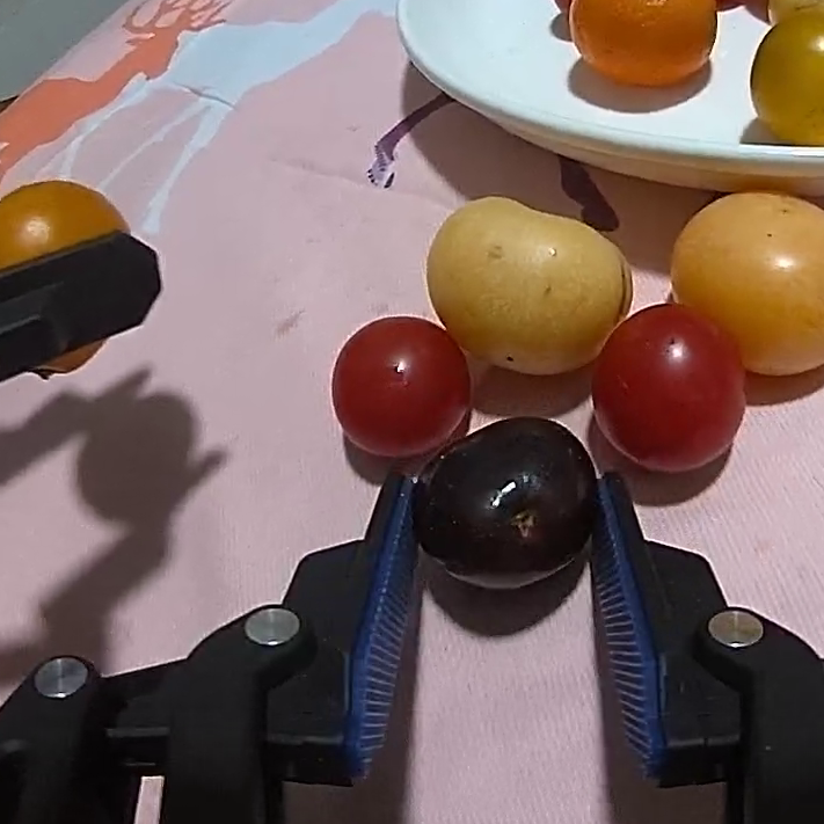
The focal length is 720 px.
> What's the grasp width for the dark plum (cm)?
3.1 cm.
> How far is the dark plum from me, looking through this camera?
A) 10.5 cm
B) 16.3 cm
A
